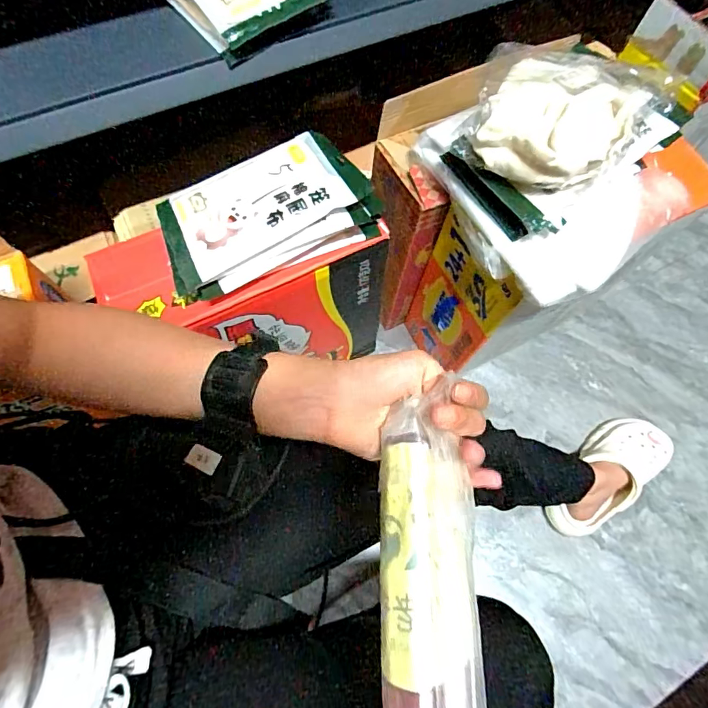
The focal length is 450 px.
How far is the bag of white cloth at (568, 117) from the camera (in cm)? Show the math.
Edges: (478, 103), (669, 103)
Actual size ≈ 19.7 cm
Apparent size = 669 - 478 = 191 px
Depth = focal length * actual size / apparent size = 450 * 19.7 / 191 = 46.4 cm
